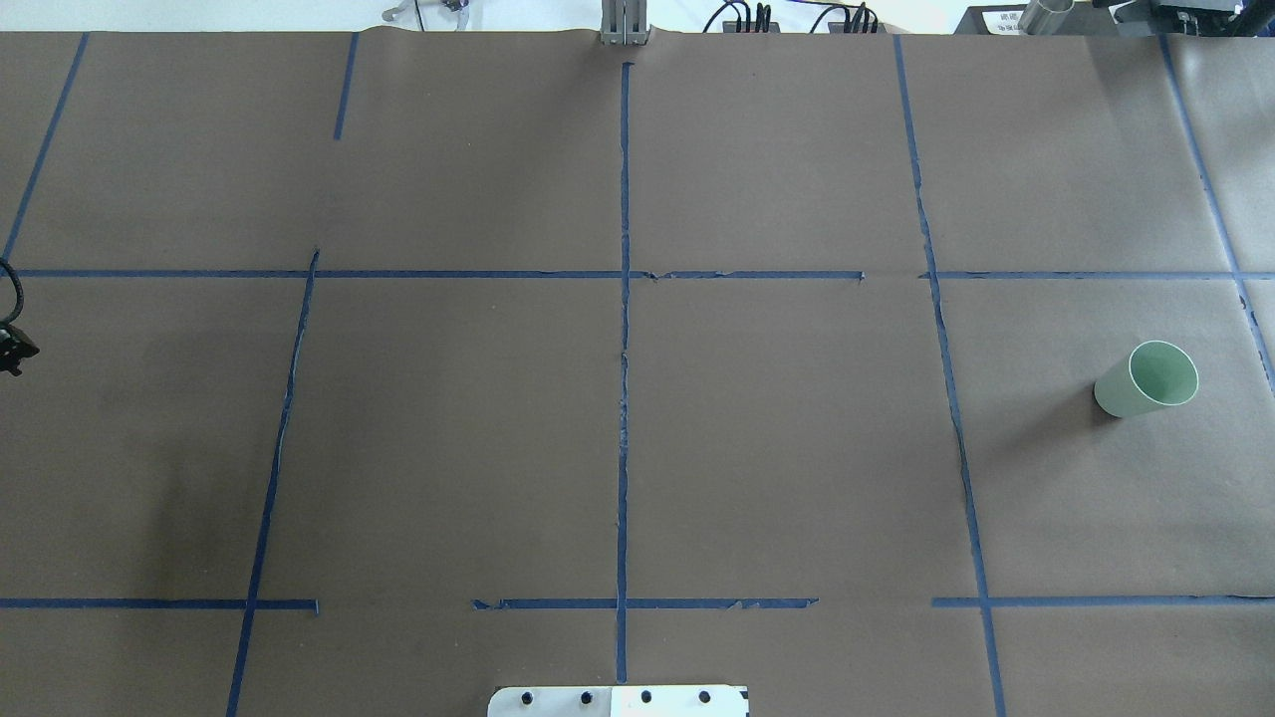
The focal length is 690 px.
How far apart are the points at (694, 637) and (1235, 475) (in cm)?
66.7
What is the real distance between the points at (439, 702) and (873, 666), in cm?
45.8
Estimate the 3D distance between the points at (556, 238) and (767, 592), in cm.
51.1
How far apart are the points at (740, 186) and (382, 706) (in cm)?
75.6
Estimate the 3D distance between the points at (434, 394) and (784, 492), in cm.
43.2
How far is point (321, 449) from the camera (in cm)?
81.5
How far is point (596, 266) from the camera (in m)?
0.901
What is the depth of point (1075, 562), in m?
0.775
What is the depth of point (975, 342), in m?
0.864
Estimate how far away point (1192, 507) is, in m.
0.797
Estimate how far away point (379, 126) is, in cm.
97.1
